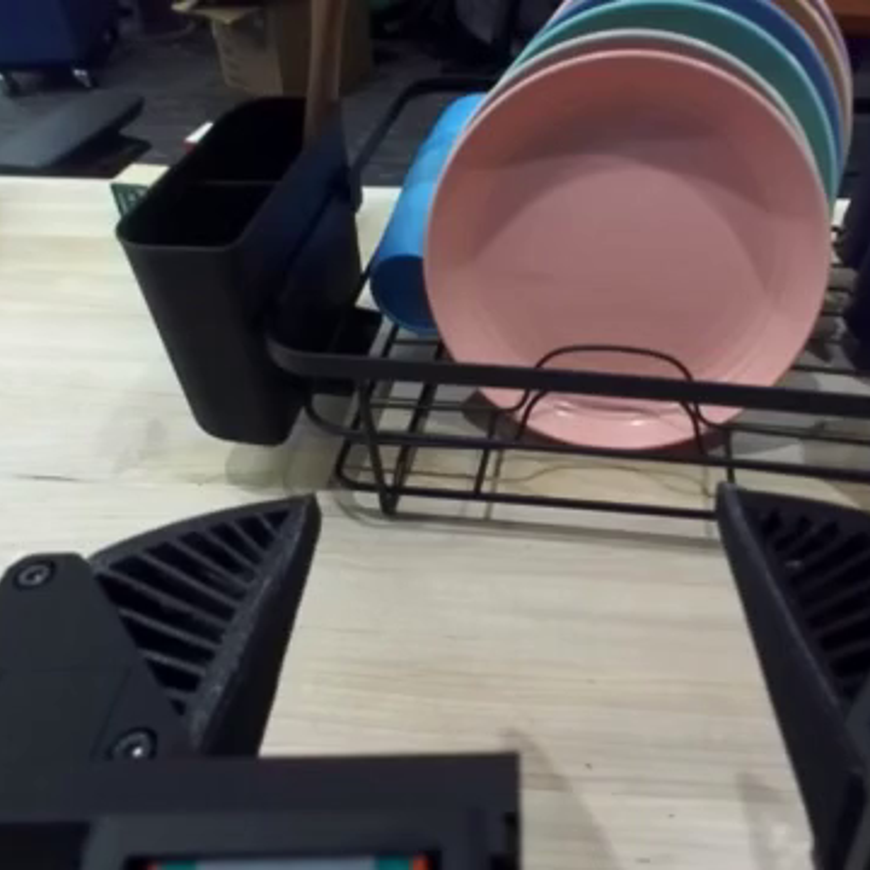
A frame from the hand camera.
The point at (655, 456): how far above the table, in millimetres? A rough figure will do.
roughly 16 mm
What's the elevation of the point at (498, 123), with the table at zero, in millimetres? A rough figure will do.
roughly 142 mm
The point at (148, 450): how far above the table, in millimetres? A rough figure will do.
roughly 0 mm
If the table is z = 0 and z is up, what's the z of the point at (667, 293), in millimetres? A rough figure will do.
roughly 71 mm
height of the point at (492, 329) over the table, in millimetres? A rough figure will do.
roughly 52 mm
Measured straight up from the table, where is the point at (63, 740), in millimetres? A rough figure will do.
roughly 205 mm
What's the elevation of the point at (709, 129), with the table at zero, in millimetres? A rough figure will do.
roughly 140 mm
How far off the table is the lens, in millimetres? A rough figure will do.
roughly 285 mm
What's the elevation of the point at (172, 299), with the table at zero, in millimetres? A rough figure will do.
roughly 108 mm
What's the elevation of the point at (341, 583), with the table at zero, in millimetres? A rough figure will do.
roughly 0 mm
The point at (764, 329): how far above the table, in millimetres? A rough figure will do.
roughly 60 mm
